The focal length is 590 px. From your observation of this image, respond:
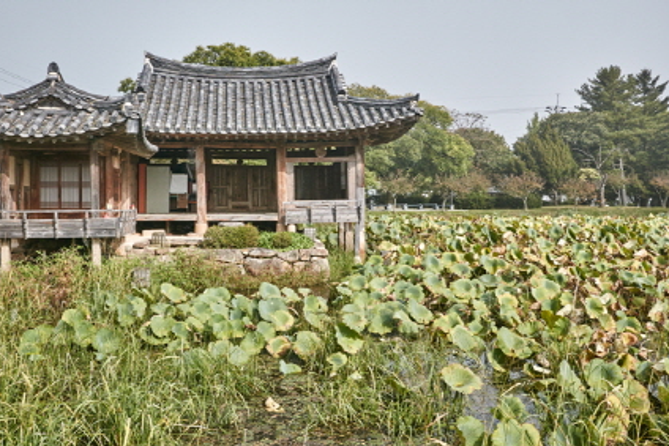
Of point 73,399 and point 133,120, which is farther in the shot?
point 133,120

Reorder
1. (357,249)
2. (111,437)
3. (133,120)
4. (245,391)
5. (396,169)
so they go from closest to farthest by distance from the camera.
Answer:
(111,437)
(245,391)
(133,120)
(357,249)
(396,169)

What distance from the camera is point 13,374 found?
4473mm

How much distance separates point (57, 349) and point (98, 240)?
549 centimetres

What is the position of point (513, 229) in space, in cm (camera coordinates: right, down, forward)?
(380, 12, 1278)

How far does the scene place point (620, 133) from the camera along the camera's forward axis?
4278 cm

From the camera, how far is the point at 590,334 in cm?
526

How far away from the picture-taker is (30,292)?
6.92 m

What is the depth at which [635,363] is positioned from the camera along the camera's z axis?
175 inches

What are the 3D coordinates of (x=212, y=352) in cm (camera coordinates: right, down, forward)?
(-109, 115, 531)

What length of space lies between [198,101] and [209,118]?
1189mm

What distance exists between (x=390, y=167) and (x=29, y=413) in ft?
111

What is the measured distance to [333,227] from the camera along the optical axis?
1462 centimetres

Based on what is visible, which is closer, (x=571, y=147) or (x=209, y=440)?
(x=209, y=440)

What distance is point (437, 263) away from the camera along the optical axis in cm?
840

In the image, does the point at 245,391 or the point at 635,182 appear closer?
the point at 245,391

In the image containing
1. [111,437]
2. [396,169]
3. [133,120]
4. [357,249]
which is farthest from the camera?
[396,169]

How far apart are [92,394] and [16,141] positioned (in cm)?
726

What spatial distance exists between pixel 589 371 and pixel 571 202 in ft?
133

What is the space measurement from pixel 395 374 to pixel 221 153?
11.1m

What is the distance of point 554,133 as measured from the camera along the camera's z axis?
41098mm

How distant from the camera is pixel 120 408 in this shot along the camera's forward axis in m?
4.18

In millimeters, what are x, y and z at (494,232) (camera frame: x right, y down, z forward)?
(3110, 168, 11699)
